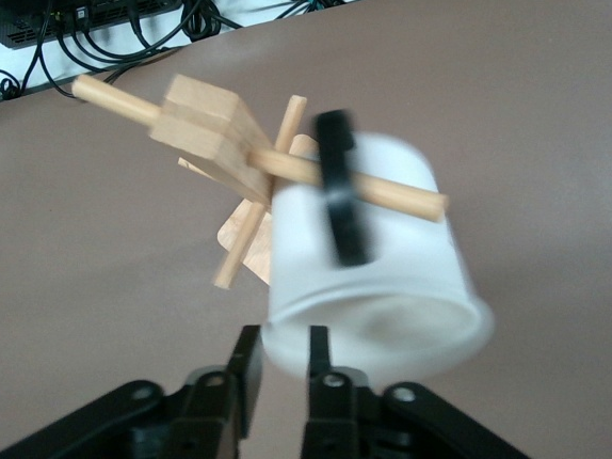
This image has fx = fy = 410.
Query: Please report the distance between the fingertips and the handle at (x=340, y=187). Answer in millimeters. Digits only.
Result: 75
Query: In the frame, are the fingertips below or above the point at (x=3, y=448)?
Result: above
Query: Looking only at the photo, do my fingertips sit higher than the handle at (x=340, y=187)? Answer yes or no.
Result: no
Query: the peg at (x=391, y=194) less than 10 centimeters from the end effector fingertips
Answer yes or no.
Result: yes
